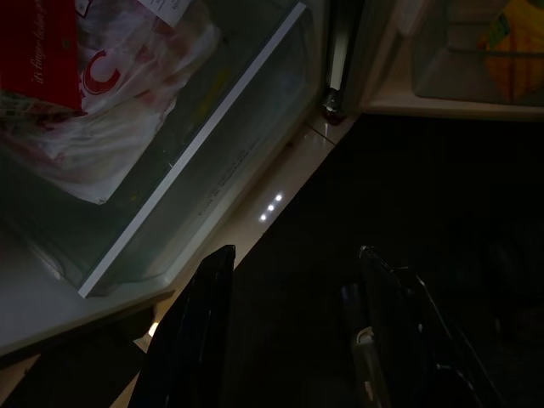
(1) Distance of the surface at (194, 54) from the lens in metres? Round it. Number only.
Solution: 0.43
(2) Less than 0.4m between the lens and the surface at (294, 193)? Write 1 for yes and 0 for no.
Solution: 0
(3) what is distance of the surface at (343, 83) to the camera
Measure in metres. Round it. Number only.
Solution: 0.63
